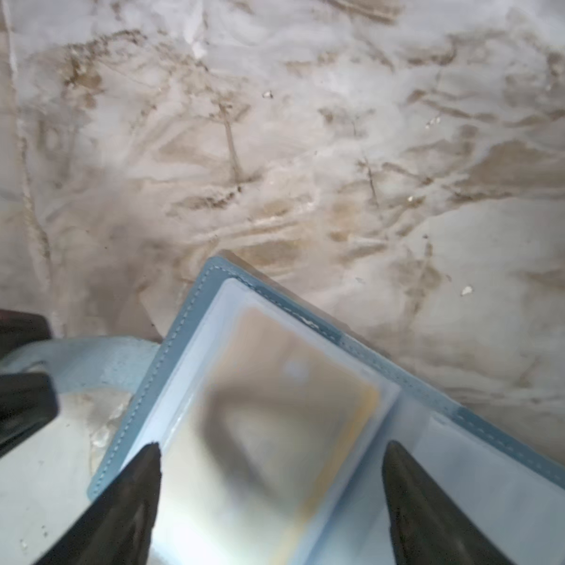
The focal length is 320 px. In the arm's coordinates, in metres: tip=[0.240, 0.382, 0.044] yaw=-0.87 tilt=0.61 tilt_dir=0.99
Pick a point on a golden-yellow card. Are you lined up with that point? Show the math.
Golden-yellow card: at (281, 415)
Going straight down, the gripper lands at: (278, 437)
Error right in the picture ≈ 0.002 m
Error up in the picture ≈ 0.007 m
Picture right, in the arm's axes = (cos(yaw), sin(yaw)) = (cos(-0.87), sin(-0.87)) = (0.645, -0.764)
Picture up, in the arm's axes = (-sin(yaw), cos(yaw)) = (0.764, 0.645)
Move = error right × picture right + error up × picture up = 0.002 × (0.645, -0.764) + 0.007 × (0.764, 0.645) = (0.007, 0.003) m
Target = tip + move = (0.240, 0.382) + (0.007, 0.003) = (0.247, 0.385) m
Length of the move = √(0.007² + 0.003²) = 0.008 m
Lined up (within 0.02 m)? 0.008 < 0.02, so yes
